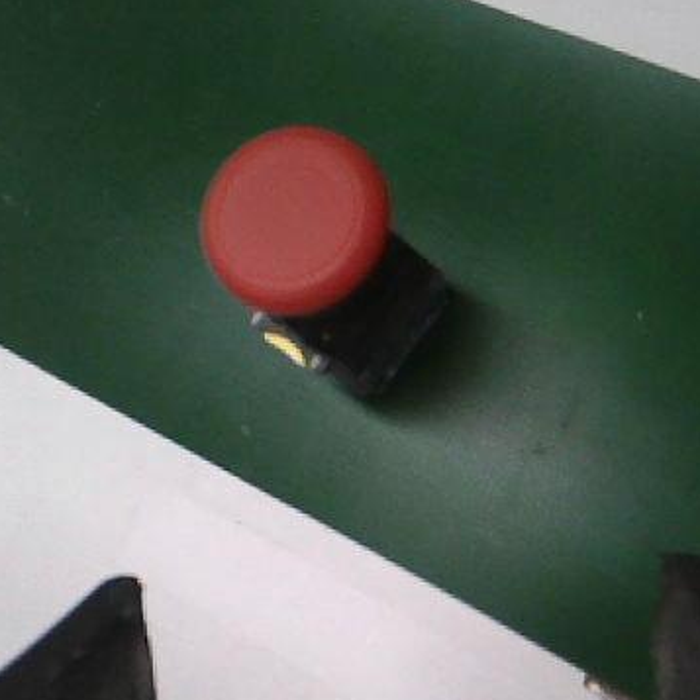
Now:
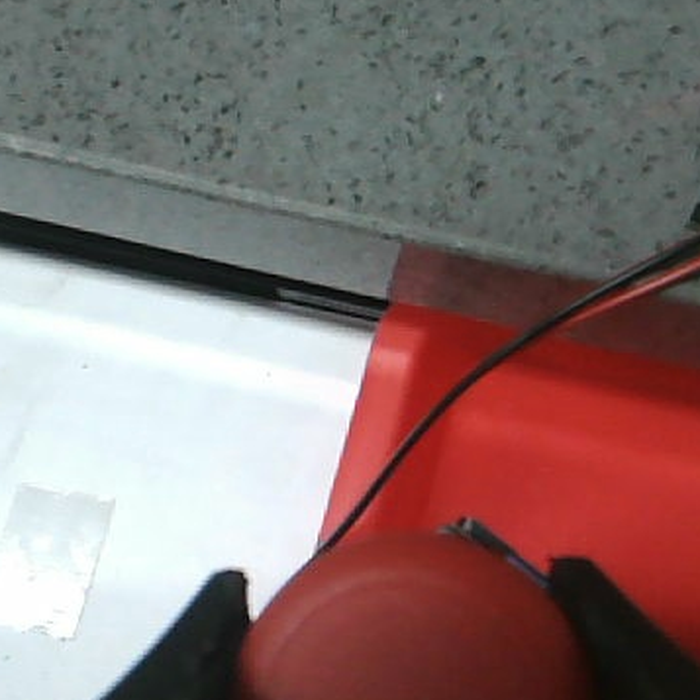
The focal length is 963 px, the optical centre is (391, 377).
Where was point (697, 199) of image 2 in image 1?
out of view
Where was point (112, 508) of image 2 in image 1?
out of view
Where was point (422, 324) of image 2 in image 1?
out of view
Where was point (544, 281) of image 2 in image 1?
out of view
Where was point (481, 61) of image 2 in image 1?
out of view
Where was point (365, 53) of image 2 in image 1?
out of view
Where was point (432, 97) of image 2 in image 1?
out of view
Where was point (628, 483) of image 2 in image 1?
out of view
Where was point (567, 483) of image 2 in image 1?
out of view
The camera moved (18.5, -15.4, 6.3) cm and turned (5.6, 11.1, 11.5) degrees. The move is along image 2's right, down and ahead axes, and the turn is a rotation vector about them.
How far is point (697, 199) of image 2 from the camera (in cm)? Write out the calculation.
In image 1: out of view, so can't triangulate
Depth by eye ≈ 20.2 cm
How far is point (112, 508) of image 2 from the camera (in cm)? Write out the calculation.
In image 1: out of view, so can't triangulate
Depth by eye ≈ 28.5 cm
